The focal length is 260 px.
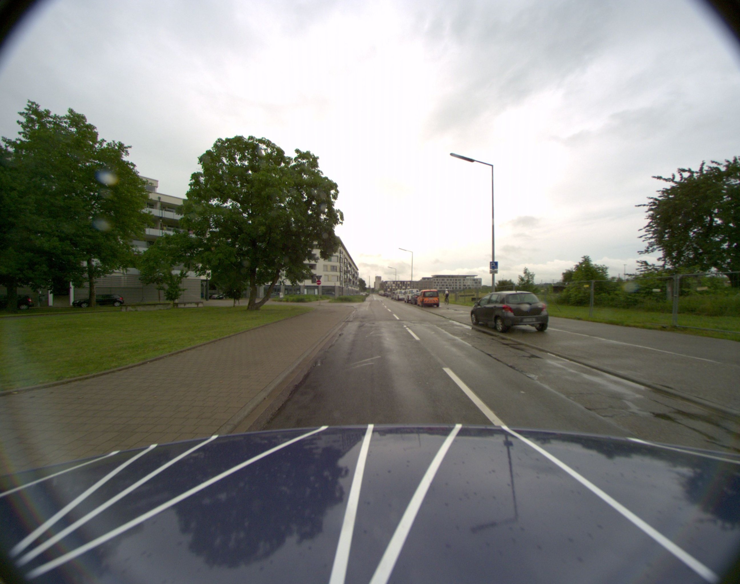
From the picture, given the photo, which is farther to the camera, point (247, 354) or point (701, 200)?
point (701, 200)

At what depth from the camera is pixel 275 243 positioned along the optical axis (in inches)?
682

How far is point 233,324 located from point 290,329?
10.00ft

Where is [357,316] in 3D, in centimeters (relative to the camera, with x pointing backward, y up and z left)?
(-1823, -148, 100)

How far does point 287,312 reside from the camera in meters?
19.0

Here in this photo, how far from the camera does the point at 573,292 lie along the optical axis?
75.6 ft

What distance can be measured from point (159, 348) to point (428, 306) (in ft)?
74.4

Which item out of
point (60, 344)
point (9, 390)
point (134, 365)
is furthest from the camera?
point (60, 344)

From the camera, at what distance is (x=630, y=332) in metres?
9.76

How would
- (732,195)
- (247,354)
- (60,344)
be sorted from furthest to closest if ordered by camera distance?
1. (732,195)
2. (60,344)
3. (247,354)

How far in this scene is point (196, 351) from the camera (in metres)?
6.85

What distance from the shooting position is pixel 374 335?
31.7 ft

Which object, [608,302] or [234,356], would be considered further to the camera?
[608,302]

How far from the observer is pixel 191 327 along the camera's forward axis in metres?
11.4

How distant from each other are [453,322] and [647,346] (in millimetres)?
7578

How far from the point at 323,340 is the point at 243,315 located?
10.1 meters

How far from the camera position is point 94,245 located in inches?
692

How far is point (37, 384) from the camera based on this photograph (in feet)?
14.2

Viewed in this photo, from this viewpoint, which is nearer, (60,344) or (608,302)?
(60,344)

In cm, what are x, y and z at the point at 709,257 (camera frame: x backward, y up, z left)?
(-1889, 275, -2459)

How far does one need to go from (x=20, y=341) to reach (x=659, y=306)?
29546 millimetres

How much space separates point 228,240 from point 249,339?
36.1 ft

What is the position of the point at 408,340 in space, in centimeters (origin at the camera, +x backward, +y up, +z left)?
(-871, -154, -125)
